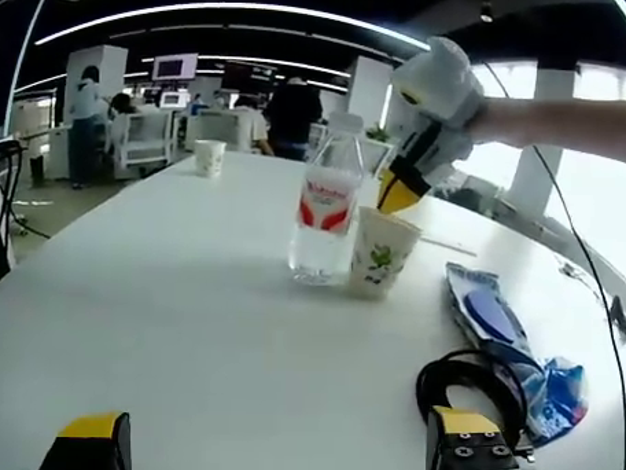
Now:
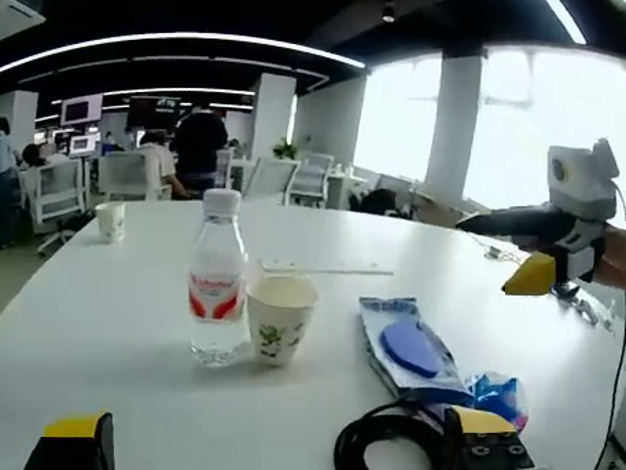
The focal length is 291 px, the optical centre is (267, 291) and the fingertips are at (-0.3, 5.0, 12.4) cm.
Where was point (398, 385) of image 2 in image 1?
[481, 337]
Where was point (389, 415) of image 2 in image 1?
[469, 363]
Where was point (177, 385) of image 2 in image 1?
[271, 293]
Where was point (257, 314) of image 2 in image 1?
[372, 230]
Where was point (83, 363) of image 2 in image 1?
[170, 264]
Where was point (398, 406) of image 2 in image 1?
[480, 355]
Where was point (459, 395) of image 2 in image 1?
[532, 363]
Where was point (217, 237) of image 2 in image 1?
[338, 152]
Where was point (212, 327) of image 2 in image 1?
[315, 242]
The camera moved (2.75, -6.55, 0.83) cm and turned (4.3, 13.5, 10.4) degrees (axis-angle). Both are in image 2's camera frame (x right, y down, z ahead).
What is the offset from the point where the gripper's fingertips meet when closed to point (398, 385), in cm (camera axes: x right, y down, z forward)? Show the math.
Match in image 1: (481, 337)
Lens distortion: too large to triangulate
Depth ≈ 27.1 cm
Right of the camera ≈ 13.6 cm
Down from the camera ≈ 9.8 cm
From the fingertips = (right, down, depth) - fingertips = (13.6, 9.8, 27.1) - (-0.3, 5.0, 12.4) = (13.9, 4.8, 14.7) cm
If I closed now, would that point be between the fingertips? no
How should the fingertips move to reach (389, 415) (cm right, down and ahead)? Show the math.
Match in image 1: (469, 363)
Lens distortion: too large to triangulate
Depth ≈ 24.8 cm
Right of the camera ≈ 11.8 cm
Down from the camera ≈ 12.1 cm
From the fingertips = (right, down, depth) - fingertips = (11.8, 12.1, 24.8) - (-0.3, 5.0, 12.4) = (12.1, 7.1, 12.4) cm
If I closed now, would that point be between the fingertips? no
